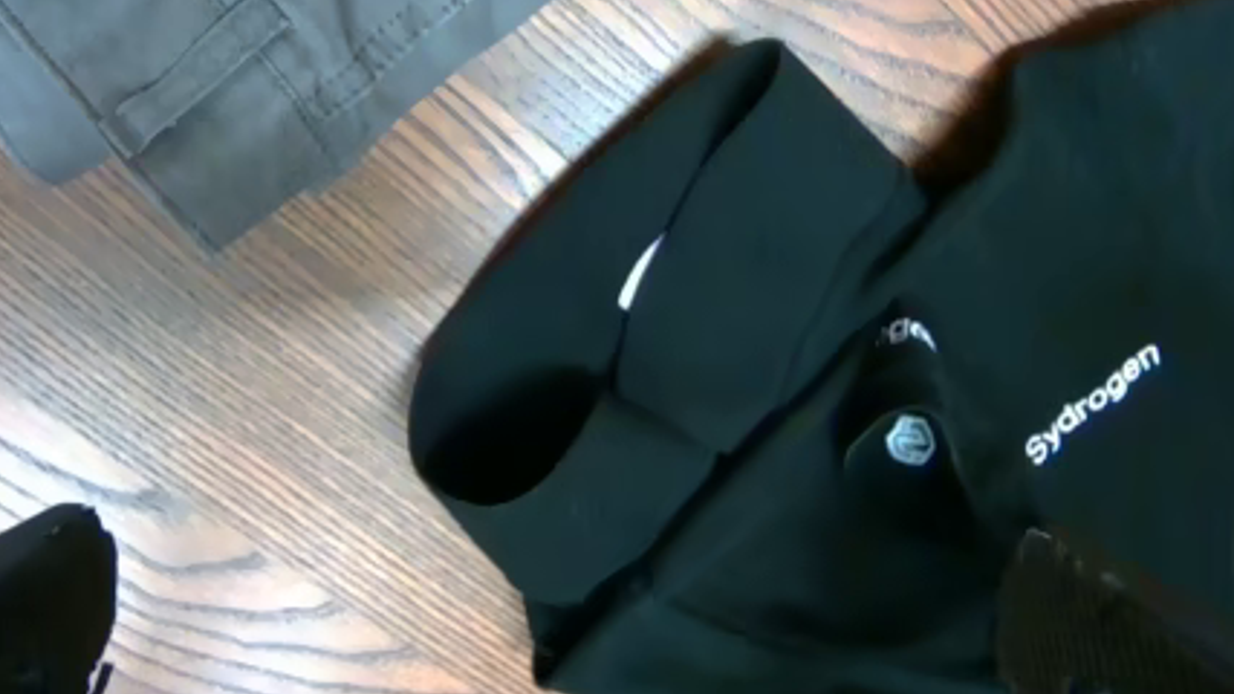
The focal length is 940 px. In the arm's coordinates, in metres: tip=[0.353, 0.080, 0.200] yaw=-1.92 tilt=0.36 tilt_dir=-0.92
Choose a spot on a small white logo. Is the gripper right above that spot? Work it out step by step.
Small white logo: at (911, 438)
Going straight down, the gripper lands at: (432, 233)
Gap right in the picture ≈ 0.154 m
Gap up in the picture ≈ -0.067 m
Picture right, in the arm's axes = (cos(yaw), sin(yaw)) = (cos(-1.92), sin(-1.92)) = (-0.342, -0.940)
Picture up, in the arm's axes = (-sin(yaw), cos(yaw)) = (0.940, -0.342)
Move = gap right × picture right + gap up × picture up = 0.154 × (-0.342, -0.940) + (-0.067) × (0.940, -0.342) = (-0.116, -0.122) m
Target = tip + move = (0.353, 0.080) + (-0.116, -0.122) = (0.237, -0.042) m
Distance to move = √((-0.116)² + (-0.122)²) = 0.168 m
Lined up (within 0.02 m)? 0.168 ≥ 0.02, so no
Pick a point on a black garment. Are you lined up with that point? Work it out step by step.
Black garment: at (1174, 284)
Going straight down, the gripper lands at: (432, 233)
Gap right in the picture ≈ 0.270 m
Gap up in the picture ≈ -0.024 m
Picture right, in the arm's axes = (cos(yaw), sin(yaw)) = (cos(-1.92), sin(-1.92)) = (-0.342, -0.940)
Picture up, in the arm's axes = (-sin(yaw), cos(yaw)) = (0.940, -0.342)
Move = gap right × picture right + gap up × picture up = 0.270 × (-0.342, -0.940) + (-0.024) × (0.940, -0.342) = (-0.115, -0.246) m
Target = tip + move = (0.353, 0.080) + (-0.115, -0.246) = (0.238, -0.166) m
Distance to move = √((-0.115)² + (-0.246)²) = 0.272 m
Lined up (within 0.02 m)? 0.272 ≥ 0.02, so no
